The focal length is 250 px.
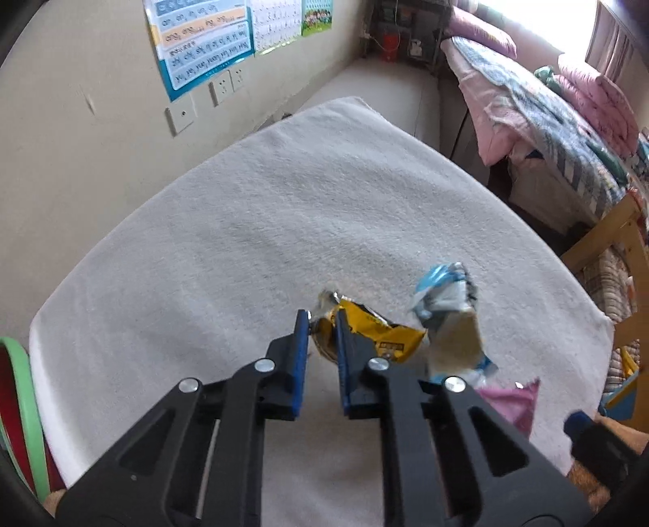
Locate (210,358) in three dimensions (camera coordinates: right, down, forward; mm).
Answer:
(-77, 70, 148)

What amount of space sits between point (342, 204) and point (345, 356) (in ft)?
0.507

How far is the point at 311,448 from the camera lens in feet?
0.402

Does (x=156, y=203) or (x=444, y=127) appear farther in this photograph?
(x=444, y=127)

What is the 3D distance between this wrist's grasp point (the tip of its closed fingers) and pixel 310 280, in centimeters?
5.3

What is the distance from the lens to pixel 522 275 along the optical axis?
18.5 cm

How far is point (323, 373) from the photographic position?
148 millimetres

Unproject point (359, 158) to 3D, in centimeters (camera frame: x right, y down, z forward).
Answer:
(3.8, -10.2, 24.7)

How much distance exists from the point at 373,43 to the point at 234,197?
2325mm

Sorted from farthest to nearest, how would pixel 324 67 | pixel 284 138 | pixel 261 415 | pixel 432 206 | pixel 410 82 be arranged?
1. pixel 410 82
2. pixel 324 67
3. pixel 284 138
4. pixel 432 206
5. pixel 261 415

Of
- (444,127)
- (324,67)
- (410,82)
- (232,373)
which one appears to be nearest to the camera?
(232,373)

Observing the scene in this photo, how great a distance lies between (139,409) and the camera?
4.78 inches

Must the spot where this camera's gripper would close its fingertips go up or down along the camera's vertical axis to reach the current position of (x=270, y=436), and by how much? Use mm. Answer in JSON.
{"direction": "down", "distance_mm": 80}

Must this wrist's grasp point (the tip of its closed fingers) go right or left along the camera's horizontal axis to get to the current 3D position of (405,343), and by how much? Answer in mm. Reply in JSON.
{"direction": "right", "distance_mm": 43}

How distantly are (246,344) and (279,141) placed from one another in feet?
0.707

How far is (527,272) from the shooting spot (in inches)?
7.37

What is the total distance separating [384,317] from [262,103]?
0.973 meters

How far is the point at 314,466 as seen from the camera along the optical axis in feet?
0.380

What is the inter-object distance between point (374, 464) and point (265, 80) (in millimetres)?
1074

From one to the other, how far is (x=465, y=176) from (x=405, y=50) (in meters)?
2.287

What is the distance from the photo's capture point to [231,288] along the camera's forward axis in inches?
6.87

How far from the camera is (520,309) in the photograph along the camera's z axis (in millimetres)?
169

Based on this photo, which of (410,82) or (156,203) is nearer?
(156,203)

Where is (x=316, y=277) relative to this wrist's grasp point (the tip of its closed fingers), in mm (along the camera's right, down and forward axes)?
(-5, -19, 51)

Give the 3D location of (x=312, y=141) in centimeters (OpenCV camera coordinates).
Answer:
(-1.2, -12.7, 26.0)

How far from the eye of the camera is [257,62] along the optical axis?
2.217 feet

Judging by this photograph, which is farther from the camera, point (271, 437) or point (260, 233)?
point (260, 233)
